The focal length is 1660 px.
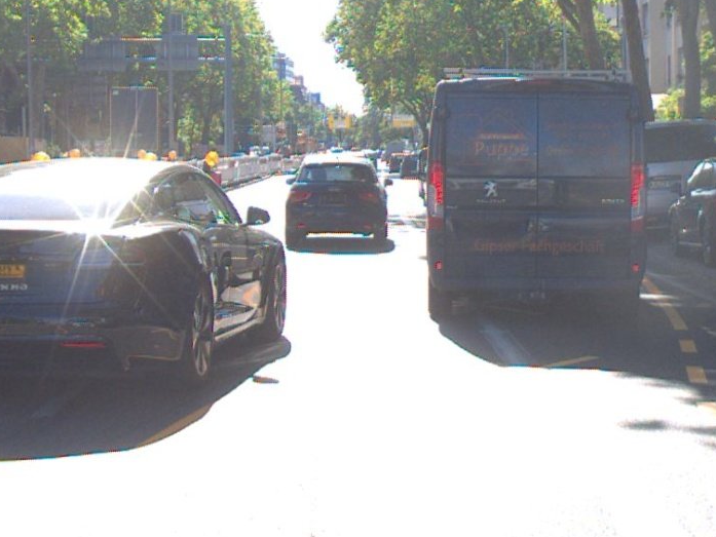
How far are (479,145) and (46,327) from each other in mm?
6089

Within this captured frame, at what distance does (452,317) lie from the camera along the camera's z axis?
1552cm

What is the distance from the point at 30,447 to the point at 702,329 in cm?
733

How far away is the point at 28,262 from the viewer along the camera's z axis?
9569 millimetres

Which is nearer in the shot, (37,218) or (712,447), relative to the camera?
(712,447)

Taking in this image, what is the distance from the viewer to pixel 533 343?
13.5 metres

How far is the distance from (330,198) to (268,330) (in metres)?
13.8

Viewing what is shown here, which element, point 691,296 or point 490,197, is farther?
point 691,296

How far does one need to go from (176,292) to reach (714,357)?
14.8ft

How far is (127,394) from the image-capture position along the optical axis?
10.6 metres

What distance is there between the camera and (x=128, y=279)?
9709mm

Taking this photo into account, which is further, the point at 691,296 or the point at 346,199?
the point at 346,199

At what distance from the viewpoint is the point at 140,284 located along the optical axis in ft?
32.4

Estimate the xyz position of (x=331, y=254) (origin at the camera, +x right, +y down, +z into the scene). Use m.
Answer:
(-0.40, -0.22, 25.44)

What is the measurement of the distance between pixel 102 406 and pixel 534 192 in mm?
5528

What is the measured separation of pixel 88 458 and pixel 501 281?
6586 mm

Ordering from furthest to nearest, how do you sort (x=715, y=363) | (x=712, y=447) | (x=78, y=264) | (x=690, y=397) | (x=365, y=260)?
(x=365, y=260) → (x=715, y=363) → (x=690, y=397) → (x=78, y=264) → (x=712, y=447)

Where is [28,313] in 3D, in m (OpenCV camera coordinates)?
(-1.86, 0.24, 9.60)

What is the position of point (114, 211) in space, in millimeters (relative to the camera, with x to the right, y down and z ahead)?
(-1450, -331, 10058)

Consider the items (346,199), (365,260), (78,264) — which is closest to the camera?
(78,264)

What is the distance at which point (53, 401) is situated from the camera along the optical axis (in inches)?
409

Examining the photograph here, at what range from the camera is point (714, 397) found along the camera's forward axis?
406 inches

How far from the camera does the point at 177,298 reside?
9.89m
